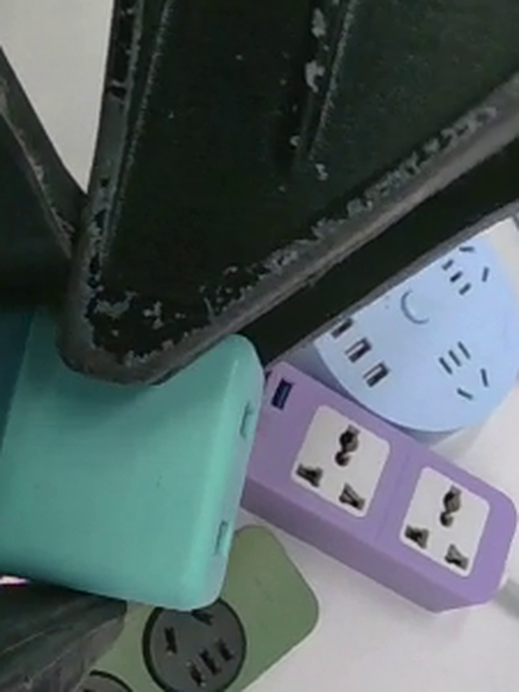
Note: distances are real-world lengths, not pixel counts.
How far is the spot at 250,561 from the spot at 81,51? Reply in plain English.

The distance of the spot at 250,561 from the spot at 81,51 is about 226 millimetres.

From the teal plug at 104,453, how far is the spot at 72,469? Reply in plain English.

The vector from the teal plug at 104,453 to the spot at 72,469 has a length of 5 millimetres.

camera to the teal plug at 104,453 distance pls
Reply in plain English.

The teal plug at 104,453 lies at roughly 122 millimetres from the camera.

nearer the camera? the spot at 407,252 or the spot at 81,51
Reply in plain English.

Between the spot at 407,252 and the spot at 81,51, the one closer to the camera is the spot at 407,252.

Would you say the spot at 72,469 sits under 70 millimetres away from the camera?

No

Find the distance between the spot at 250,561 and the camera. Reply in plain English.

From the lens, the spot at 250,561 is about 313 millimetres away.

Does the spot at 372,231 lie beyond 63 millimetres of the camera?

Yes

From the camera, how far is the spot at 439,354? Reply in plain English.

In this image, the depth of the spot at 439,354 is roughly 378 millimetres.

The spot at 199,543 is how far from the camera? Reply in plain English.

The spot at 199,543 is at a depth of 119 millimetres.

